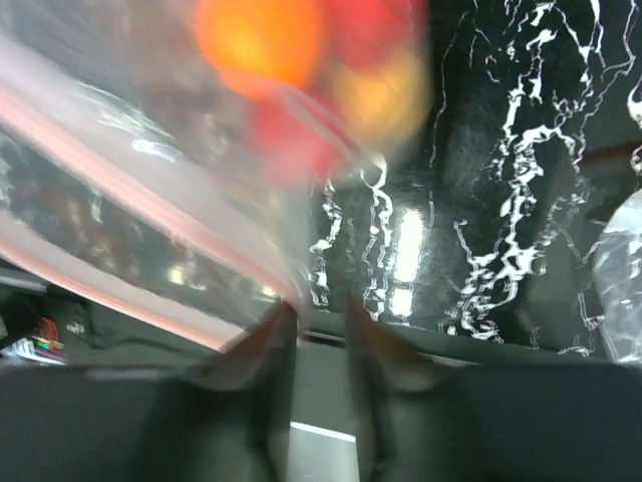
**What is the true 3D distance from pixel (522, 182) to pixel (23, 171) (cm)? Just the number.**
57.1

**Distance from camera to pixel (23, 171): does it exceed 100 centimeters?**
nope

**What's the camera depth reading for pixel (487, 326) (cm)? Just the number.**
40.7

